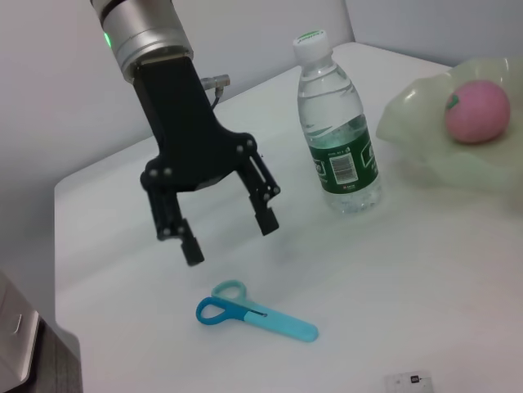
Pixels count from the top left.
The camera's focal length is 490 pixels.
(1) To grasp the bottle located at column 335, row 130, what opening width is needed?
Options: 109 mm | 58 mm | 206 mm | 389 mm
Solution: 58 mm
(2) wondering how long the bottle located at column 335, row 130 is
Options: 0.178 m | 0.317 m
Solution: 0.178 m
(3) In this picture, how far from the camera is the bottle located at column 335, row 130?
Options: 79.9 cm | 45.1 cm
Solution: 45.1 cm
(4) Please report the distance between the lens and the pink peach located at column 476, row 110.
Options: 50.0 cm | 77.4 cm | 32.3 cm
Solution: 50.0 cm
